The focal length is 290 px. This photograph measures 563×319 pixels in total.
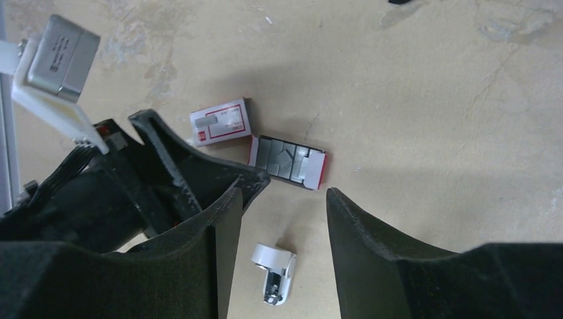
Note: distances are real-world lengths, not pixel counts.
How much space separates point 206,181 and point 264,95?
0.123 m

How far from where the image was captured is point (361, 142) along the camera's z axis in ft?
0.864

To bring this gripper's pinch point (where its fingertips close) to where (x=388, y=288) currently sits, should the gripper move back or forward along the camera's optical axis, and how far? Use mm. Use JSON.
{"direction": "back", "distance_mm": 89}

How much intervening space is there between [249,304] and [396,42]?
30.8cm

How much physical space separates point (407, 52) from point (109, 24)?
344 millimetres

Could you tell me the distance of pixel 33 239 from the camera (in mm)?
149

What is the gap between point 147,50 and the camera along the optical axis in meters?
0.333

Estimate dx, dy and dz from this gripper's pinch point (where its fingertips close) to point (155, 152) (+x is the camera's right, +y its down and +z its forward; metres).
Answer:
(-0.077, -0.022, 0.023)

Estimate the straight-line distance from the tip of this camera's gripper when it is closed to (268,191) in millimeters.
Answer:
153

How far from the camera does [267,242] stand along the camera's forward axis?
1.015 feet

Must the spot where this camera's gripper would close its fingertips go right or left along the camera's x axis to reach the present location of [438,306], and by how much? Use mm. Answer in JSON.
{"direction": "right", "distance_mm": 27}

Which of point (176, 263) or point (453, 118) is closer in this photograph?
point (176, 263)

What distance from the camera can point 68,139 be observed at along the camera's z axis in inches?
15.64

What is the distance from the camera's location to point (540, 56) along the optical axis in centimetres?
21.2

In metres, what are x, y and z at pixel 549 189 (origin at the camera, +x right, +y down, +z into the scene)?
(0.202, 0.019, 0.219)

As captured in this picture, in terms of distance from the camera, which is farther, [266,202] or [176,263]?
[266,202]

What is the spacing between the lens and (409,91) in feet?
0.803

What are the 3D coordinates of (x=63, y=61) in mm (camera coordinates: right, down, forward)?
(-118, -54, 151)

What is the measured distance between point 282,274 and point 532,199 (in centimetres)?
22.2

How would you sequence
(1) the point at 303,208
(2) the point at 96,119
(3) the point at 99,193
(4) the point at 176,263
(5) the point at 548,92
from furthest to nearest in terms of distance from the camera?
(2) the point at 96,119 → (1) the point at 303,208 → (5) the point at 548,92 → (3) the point at 99,193 → (4) the point at 176,263

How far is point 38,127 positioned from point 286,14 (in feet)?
1.315

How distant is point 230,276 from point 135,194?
0.299 ft

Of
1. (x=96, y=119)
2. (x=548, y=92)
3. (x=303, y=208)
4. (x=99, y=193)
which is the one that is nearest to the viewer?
(x=99, y=193)

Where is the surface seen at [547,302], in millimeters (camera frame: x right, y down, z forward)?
(28, 15, 31)

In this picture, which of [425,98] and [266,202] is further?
[266,202]

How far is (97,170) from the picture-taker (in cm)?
17.6

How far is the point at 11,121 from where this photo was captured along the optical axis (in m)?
0.445
